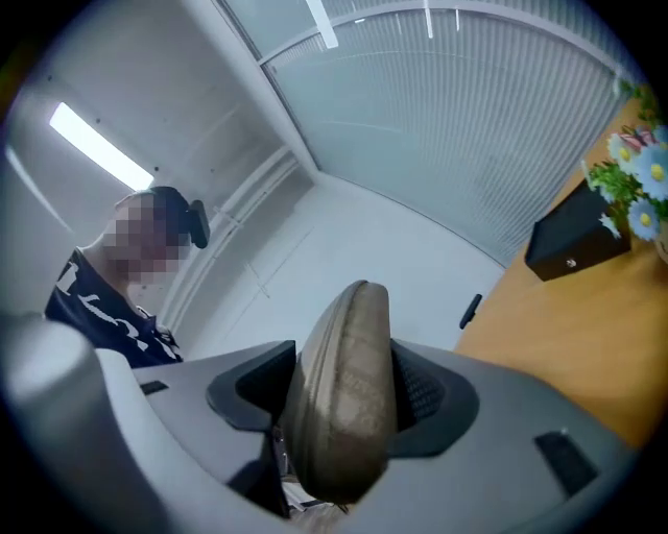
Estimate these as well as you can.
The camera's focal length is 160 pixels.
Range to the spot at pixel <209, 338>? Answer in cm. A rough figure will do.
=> approximately 169cm
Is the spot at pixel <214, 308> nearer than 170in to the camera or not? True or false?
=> true
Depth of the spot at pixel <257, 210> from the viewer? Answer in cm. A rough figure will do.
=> approximately 216cm
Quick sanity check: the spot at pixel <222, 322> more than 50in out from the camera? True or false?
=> true
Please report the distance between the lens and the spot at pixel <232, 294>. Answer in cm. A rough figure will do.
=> approximately 177cm
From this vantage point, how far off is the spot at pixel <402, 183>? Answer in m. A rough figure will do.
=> approximately 0.93m
